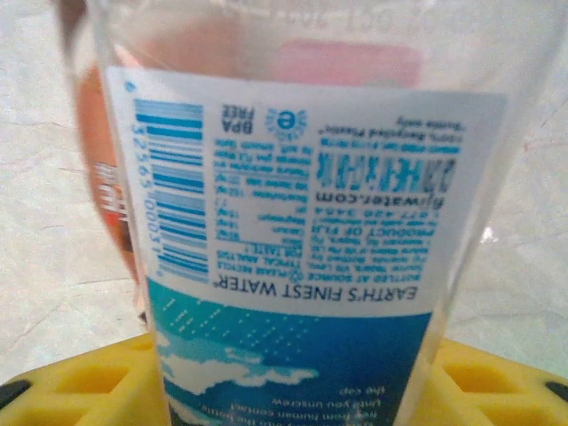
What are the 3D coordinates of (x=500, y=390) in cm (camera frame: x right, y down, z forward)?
(4.1, 3.3, 6.4)

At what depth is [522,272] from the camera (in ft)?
0.495

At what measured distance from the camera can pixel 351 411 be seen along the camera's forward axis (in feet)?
0.205

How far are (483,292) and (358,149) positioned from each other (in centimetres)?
14.0

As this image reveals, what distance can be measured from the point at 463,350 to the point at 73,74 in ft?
0.422

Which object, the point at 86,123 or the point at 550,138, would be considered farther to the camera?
the point at 550,138

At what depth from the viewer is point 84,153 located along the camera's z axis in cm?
11.9

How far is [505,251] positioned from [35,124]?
0.238 metres

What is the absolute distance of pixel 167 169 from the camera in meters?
0.057

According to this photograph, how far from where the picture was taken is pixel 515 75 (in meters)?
0.123

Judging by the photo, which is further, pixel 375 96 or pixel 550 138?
pixel 550 138

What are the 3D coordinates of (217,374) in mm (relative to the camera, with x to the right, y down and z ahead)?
(-11, 29, 64)

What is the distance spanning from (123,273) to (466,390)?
181mm

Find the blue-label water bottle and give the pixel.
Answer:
[293, 205]

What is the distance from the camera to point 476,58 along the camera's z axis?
11.9 centimetres

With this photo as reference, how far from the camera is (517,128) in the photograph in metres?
0.130

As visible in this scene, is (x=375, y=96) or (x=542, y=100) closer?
(x=375, y=96)

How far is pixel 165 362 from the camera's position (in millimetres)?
69
